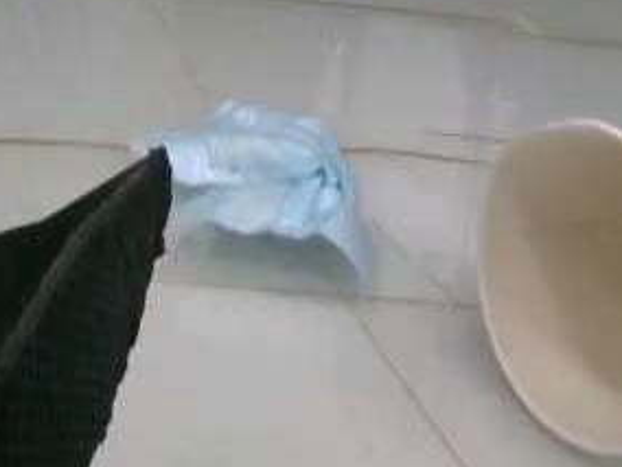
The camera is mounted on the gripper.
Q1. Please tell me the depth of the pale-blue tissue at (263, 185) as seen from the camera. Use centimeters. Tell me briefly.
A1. I'd say 34.4 cm.

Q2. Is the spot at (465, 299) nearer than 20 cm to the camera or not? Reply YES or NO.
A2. NO.

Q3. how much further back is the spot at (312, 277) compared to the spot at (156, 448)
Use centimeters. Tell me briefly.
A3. Estimated 7.3 cm.

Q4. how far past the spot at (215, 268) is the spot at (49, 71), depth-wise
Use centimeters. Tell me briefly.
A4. Around 17.3 cm, I think.

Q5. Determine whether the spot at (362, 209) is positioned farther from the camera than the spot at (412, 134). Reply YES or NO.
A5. NO.

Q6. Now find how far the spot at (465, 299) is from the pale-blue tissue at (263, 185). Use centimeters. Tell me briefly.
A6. About 10.4 cm apart.

